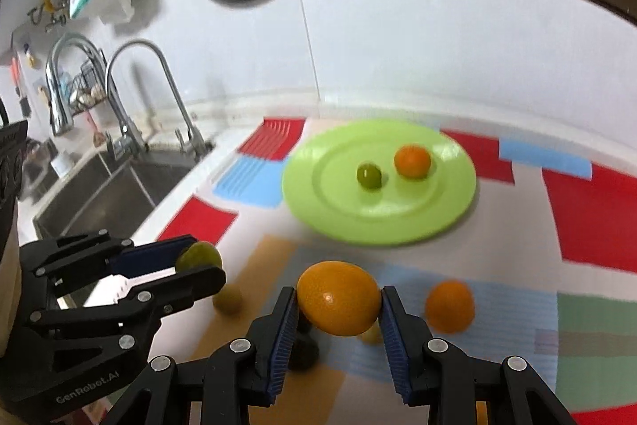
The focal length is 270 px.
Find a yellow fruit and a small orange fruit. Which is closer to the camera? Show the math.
Yellow fruit: pixel (201, 254), depth ≈ 14.0 cm
Small orange fruit: pixel (337, 294), depth ≈ 10.6 cm
Comparison: 10.6 < 14.0
Closer to the camera: small orange fruit
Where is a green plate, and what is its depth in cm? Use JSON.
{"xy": [322, 192], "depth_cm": 30.7}
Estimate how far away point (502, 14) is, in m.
0.213
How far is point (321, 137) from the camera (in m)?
0.366
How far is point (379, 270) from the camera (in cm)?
23.6
